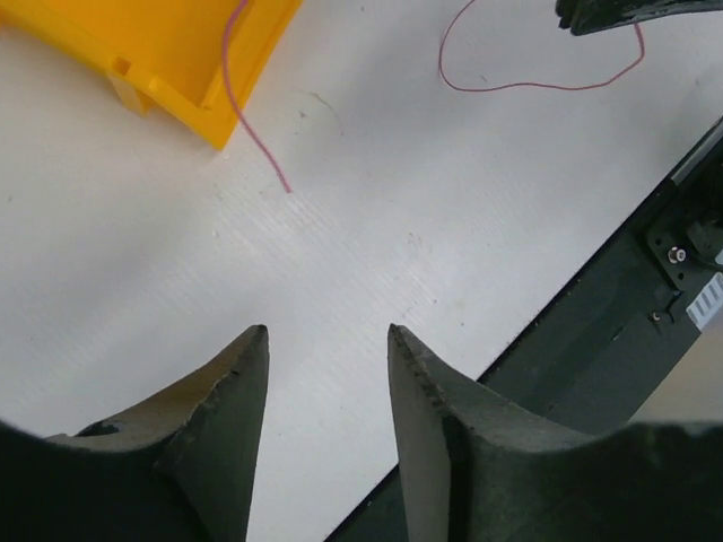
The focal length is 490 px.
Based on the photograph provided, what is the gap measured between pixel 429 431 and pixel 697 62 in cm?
48.9

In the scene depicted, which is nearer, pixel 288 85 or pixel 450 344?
pixel 288 85

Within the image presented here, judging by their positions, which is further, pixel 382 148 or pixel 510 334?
pixel 510 334

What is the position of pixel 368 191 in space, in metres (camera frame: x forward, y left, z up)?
(0.346, -0.005, 0.056)

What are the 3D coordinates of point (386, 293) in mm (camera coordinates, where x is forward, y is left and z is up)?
(354, -18, -16)

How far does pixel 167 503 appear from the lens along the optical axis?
61mm

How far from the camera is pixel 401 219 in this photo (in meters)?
0.355

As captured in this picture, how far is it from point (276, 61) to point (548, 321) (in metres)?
0.285

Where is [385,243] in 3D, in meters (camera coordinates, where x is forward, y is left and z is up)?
(0.352, -0.017, 0.020)

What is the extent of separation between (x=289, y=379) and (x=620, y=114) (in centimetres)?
34.1

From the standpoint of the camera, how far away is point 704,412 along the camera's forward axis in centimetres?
46.3

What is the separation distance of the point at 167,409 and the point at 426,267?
0.295m

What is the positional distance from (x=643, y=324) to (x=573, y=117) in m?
0.187

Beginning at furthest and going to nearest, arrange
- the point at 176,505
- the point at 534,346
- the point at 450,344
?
the point at 534,346 > the point at 450,344 > the point at 176,505

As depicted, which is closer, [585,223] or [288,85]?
[288,85]

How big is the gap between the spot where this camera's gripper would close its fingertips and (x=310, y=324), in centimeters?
19.1

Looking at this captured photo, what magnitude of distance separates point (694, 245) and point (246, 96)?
0.390m

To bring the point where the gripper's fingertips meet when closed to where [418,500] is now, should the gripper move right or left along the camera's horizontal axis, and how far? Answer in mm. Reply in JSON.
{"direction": "right", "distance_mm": 21}

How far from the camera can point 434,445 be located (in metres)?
0.088

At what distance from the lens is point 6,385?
279mm

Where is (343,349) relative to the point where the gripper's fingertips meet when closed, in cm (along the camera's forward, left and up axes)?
(19.7, 0.4, -3.5)

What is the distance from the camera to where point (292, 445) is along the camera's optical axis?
0.337m

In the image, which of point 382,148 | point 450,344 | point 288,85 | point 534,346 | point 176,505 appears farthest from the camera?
point 534,346

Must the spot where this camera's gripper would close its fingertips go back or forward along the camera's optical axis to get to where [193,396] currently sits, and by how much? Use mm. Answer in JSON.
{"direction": "back", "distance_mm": 61}

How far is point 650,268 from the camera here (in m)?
0.432

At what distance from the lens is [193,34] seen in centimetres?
30.1

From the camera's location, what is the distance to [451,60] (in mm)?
362
